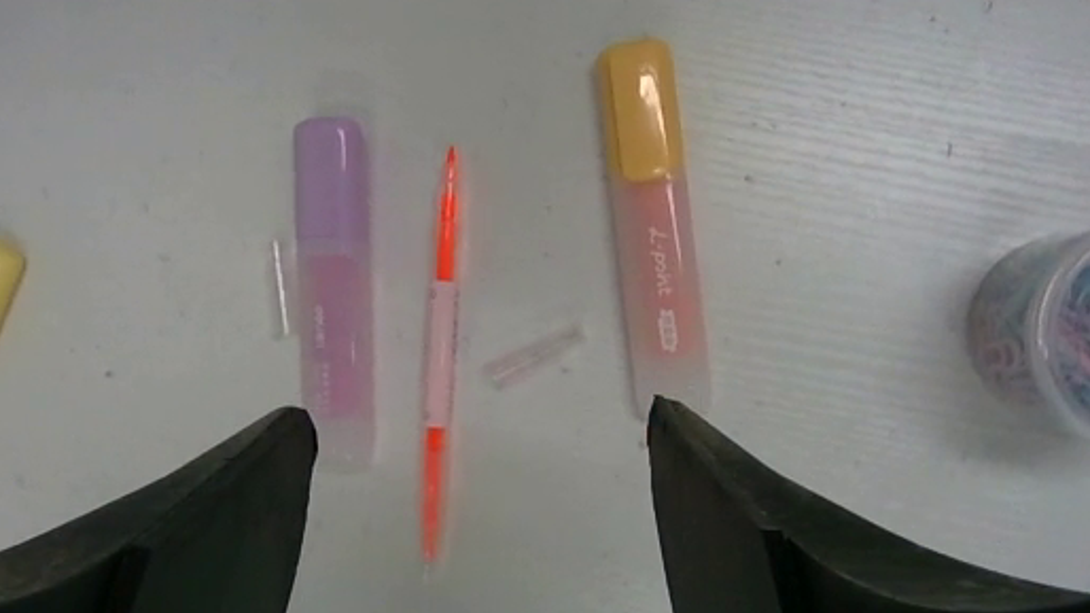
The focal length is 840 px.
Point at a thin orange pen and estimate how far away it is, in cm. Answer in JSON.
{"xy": [442, 348], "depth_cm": 28.0}
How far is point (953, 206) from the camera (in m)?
0.253
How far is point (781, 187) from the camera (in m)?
0.263
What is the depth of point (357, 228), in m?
0.278
